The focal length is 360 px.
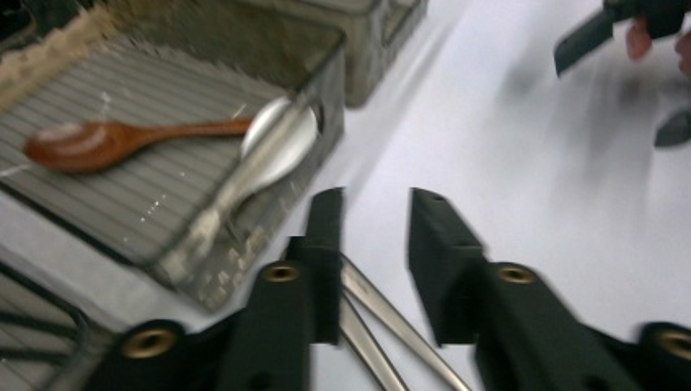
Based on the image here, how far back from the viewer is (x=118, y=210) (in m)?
0.219

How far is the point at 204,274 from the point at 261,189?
46mm

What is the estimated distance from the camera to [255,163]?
15.3cm

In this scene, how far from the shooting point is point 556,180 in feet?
0.751

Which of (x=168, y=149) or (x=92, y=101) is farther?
(x=92, y=101)

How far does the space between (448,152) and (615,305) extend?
12.7 centimetres

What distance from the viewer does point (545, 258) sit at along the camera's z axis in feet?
0.660

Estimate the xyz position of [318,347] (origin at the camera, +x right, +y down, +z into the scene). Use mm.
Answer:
(-14, 76, 177)

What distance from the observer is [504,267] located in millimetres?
73

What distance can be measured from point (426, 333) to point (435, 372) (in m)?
0.018

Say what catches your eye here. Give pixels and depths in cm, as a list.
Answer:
- wooden spoon (123,142): 23.1 cm
- metal spoon (269,153): 16.3 cm

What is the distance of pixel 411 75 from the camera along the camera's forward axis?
0.927 feet

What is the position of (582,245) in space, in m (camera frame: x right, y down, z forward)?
(0.138, 0.029, 0.205)

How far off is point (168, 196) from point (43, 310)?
8.6cm

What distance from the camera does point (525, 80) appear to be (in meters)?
0.278

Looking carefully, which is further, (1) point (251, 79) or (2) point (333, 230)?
(1) point (251, 79)

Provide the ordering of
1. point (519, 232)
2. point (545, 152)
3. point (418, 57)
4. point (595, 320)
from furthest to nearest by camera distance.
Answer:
1. point (418, 57)
2. point (545, 152)
3. point (519, 232)
4. point (595, 320)

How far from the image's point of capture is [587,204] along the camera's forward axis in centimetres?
21.9
